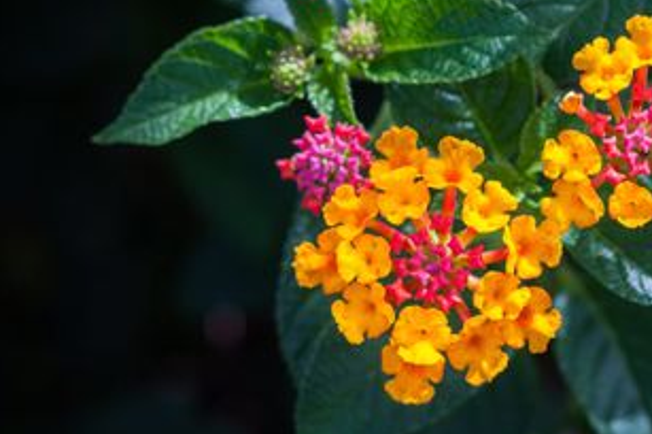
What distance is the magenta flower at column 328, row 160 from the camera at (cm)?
I'd say 25.5 centimetres.
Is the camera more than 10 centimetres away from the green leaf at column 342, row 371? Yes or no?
yes
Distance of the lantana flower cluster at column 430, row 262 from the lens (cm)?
About 25.7 centimetres.
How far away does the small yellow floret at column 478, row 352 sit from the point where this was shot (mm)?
About 254 millimetres.
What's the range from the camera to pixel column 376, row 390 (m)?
Maybe 0.291 metres.
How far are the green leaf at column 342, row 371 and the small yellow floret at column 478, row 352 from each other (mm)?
40 millimetres or so.
